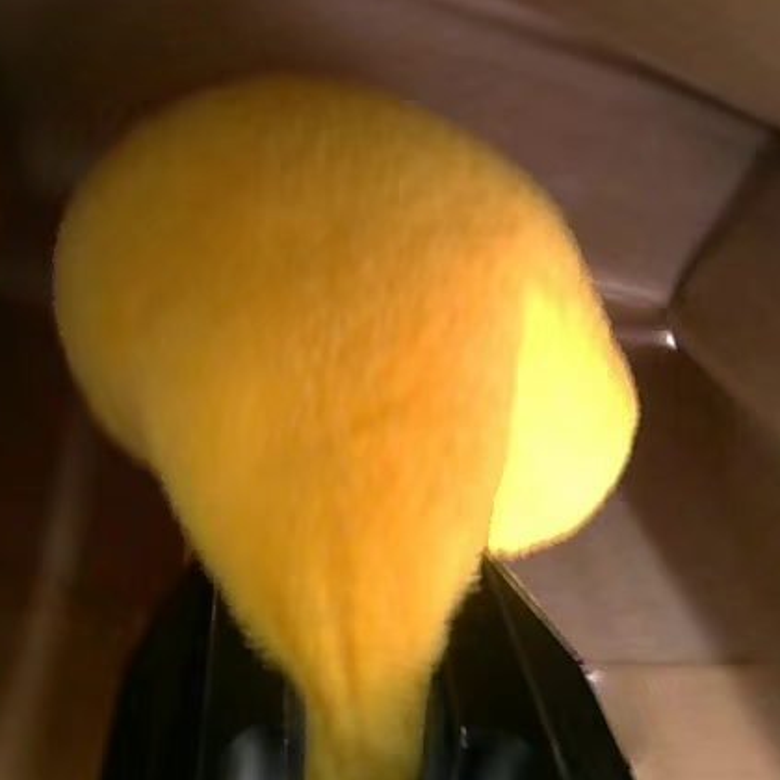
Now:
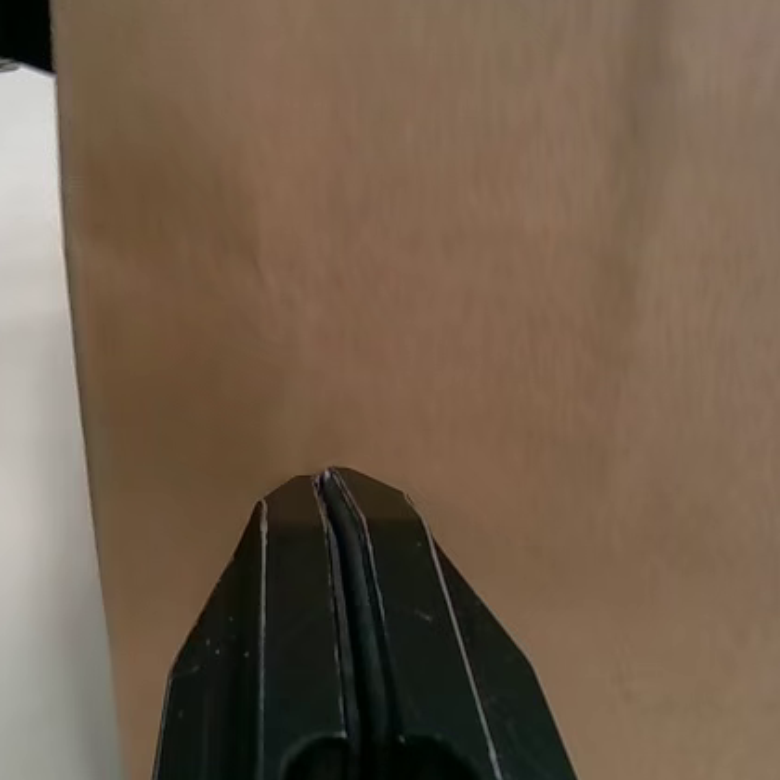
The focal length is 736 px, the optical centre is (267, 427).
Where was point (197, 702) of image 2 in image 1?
on the gripper
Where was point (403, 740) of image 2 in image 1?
on the gripper
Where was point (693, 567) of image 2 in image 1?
out of view
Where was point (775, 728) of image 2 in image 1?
out of view
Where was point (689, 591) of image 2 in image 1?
out of view
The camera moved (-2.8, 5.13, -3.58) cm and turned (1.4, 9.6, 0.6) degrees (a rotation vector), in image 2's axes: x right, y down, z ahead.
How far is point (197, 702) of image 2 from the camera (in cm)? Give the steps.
In image 1: it moves with the camera, so can't triangulate
Estimated depth: about 6.1 cm
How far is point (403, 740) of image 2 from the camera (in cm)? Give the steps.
In image 1: it moves with the camera, so can't triangulate
Estimated depth: about 5.7 cm
